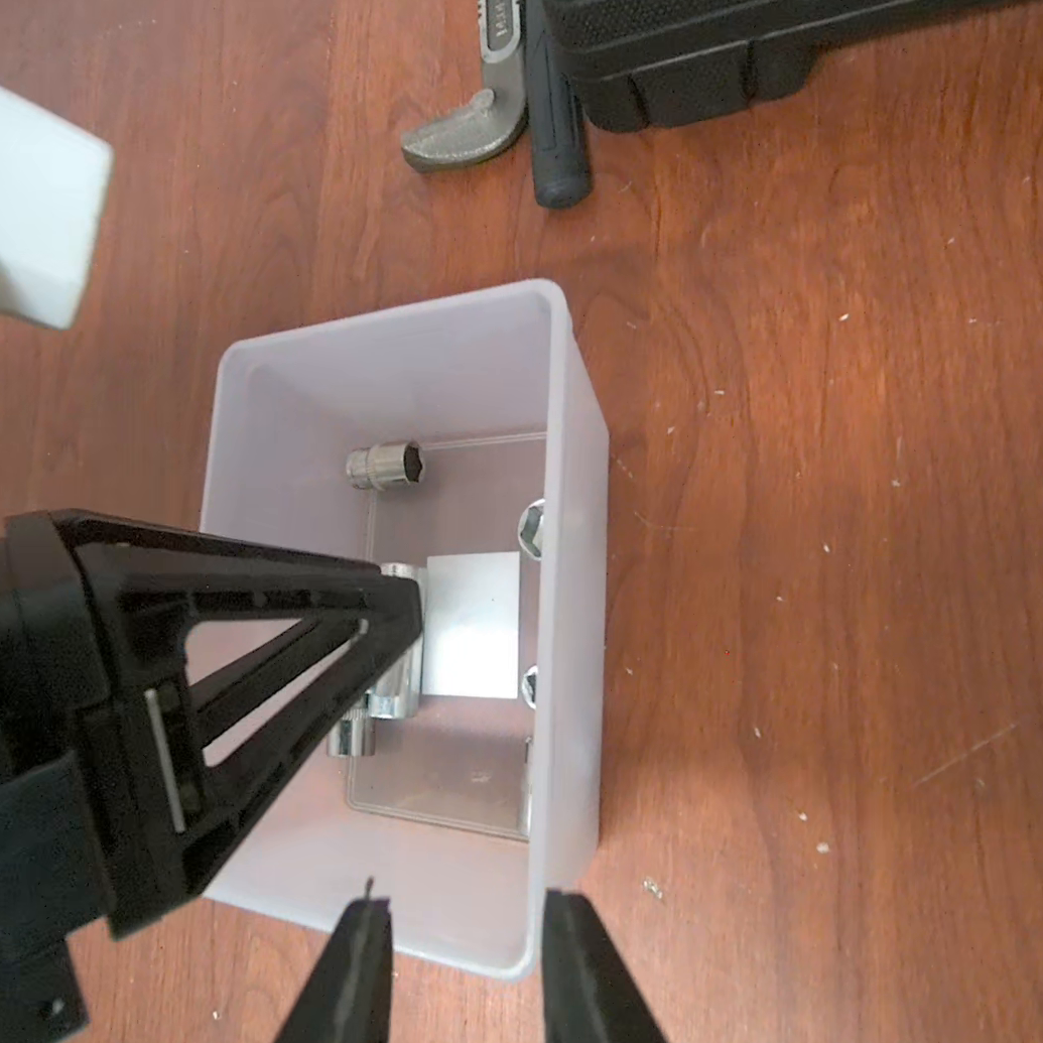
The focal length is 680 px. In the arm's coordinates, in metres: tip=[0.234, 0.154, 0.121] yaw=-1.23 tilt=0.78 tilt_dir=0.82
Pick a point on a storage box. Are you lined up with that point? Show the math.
Storage box: pixel (460, 373)
Where the gripper would land if lowered vertically: (643, 823)
Error right in the picture ≈ -0.040 m
Error up in the picture ≈ 0.120 m
Picture right, in the arm's axes = (cos(yaw), sin(yaw)) = (cos(-1.23), sin(-1.23)) = (0.334, -0.942)
Picture up, in the arm's axes = (-sin(yaw), cos(yaw)) = (0.942, 0.334)
Move = error right × picture right + error up × picture up = -0.040 × (0.334, -0.942) + 0.120 × (0.942, 0.334) = (0.100, 0.078) m
New position = tip + move = (0.234, 0.154) + (0.100, 0.078) = (0.334, 0.232) m
Distance to move = √(0.100² + 0.078²) = 0.127 m
Lined up (within 0.02 m)? 0.127 ≥ 0.02, so no
